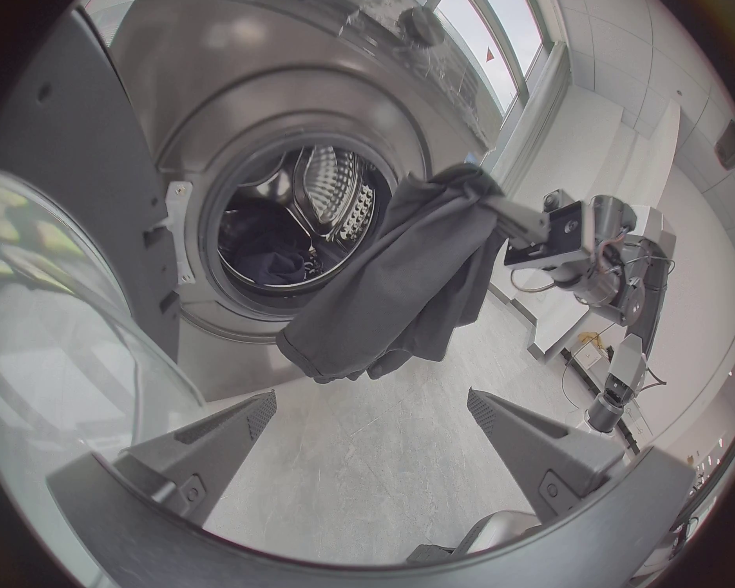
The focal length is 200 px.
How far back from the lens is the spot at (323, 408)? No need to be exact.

The spot at (323, 408) sits about 54 cm away.

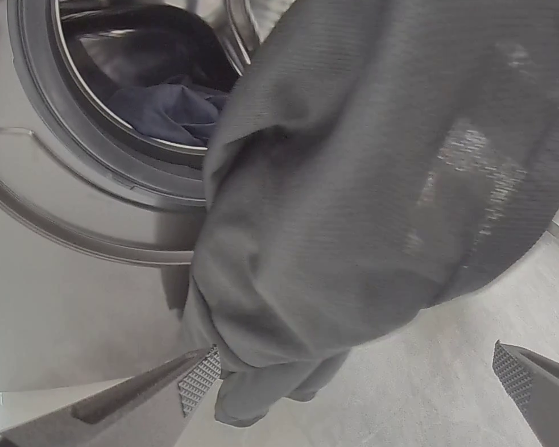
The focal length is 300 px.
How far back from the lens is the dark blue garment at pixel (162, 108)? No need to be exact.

The dark blue garment at pixel (162, 108) sits about 28 cm away.

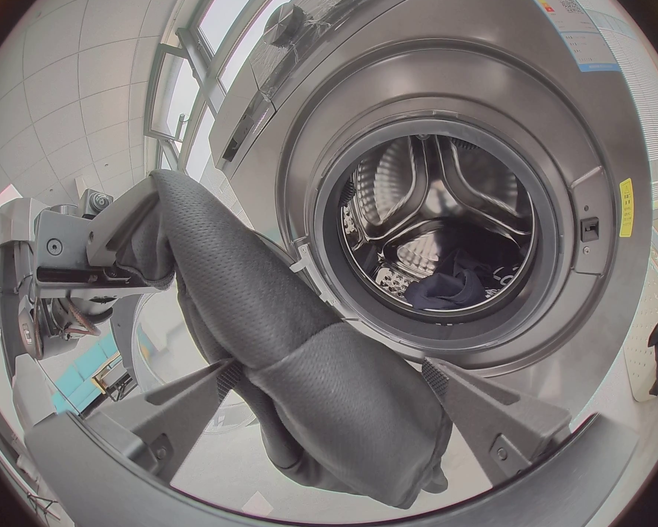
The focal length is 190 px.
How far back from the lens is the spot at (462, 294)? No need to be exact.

The spot at (462, 294) sits about 29 cm away.

